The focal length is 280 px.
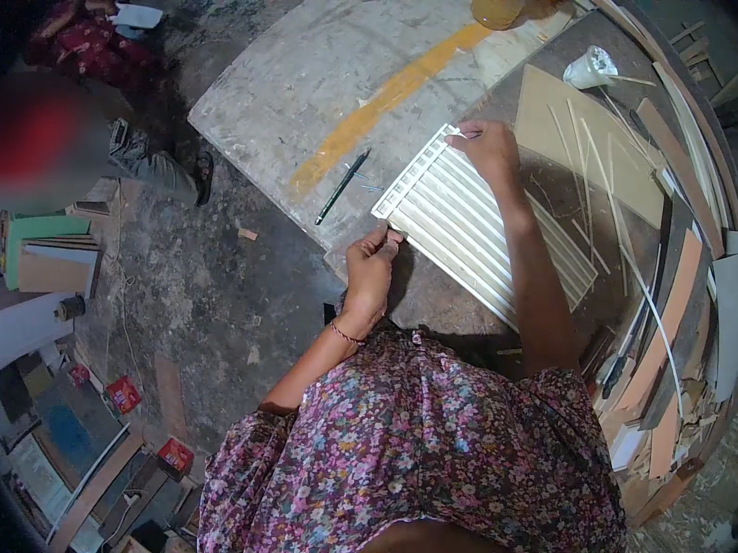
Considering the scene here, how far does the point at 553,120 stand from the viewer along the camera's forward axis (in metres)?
0.321

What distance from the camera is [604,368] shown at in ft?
1.219

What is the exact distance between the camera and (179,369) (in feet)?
5.103

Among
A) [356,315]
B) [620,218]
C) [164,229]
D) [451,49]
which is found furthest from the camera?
[164,229]

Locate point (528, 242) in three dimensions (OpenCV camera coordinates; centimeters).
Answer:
(17.7, -3.9, 27.8)

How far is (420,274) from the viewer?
387mm

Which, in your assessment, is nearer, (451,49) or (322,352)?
(322,352)

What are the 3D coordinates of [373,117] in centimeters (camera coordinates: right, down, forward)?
(0.3, -25.9, 40.9)

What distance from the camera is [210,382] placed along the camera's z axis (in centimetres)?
151.3

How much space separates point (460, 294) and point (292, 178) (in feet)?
1.041

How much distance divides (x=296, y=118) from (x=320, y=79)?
0.279 feet

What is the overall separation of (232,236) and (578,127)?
1.464m

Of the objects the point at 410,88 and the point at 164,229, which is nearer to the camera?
the point at 410,88

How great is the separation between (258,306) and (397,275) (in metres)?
1.182

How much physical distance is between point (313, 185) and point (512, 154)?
297 mm

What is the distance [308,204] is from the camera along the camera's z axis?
1.429ft

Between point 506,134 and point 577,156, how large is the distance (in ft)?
0.553

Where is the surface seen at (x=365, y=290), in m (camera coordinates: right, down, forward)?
(-0.004, 0.014, 0.298)

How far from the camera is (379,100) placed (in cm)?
40.2

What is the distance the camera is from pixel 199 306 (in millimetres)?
1431

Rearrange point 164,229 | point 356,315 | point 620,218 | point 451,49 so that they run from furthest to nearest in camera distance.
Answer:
point 164,229, point 451,49, point 620,218, point 356,315

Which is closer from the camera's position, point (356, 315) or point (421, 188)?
point (356, 315)

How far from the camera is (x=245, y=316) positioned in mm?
1391
